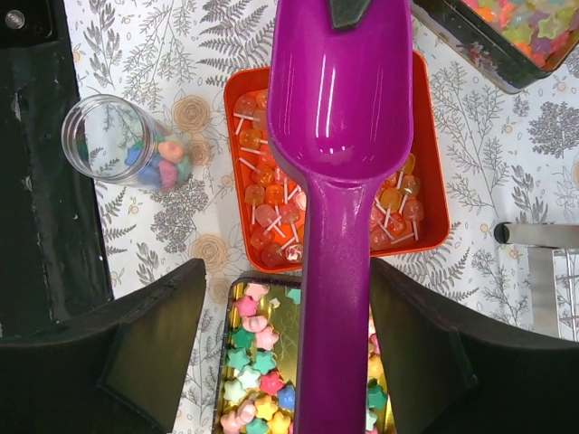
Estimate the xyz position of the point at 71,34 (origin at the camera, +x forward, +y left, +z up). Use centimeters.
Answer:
(37.2, 23.1, 19.7)

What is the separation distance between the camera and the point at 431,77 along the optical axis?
371mm

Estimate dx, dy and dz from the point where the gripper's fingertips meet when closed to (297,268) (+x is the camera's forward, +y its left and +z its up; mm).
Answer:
(197, -8, -27)

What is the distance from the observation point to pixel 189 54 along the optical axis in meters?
0.37

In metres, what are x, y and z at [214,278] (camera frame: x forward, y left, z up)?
(0.372, 0.079, -0.060)

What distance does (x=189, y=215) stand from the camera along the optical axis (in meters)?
0.37

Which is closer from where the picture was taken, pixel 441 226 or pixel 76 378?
pixel 76 378

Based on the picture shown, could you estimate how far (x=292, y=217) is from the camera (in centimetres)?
36.3

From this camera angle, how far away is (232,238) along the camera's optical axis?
1.220ft

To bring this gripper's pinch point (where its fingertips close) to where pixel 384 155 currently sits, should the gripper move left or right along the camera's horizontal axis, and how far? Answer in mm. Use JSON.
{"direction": "right", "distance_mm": 40}

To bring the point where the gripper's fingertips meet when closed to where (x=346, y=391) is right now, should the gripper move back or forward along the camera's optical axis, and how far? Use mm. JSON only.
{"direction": "back", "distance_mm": 41}

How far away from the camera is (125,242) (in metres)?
0.37

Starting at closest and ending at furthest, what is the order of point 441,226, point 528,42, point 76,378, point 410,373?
point 76,378 < point 410,373 < point 441,226 < point 528,42

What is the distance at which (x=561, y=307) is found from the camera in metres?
0.37

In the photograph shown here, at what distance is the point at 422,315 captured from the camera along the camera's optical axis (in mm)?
89

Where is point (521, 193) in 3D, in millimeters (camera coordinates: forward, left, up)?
(371, -244, 29)

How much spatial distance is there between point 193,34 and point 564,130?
40.4 centimetres

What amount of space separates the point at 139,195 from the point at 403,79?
12.09 inches

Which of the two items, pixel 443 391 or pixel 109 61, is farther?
pixel 109 61

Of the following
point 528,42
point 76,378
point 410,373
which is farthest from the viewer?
point 528,42

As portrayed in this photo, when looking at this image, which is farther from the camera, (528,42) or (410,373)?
(528,42)

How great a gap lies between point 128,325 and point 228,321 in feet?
0.89

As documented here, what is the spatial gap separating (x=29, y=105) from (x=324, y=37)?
0.36 metres

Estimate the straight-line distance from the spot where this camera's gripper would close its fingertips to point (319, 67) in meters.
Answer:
0.09

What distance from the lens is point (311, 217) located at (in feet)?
0.40

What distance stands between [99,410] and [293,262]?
0.29m
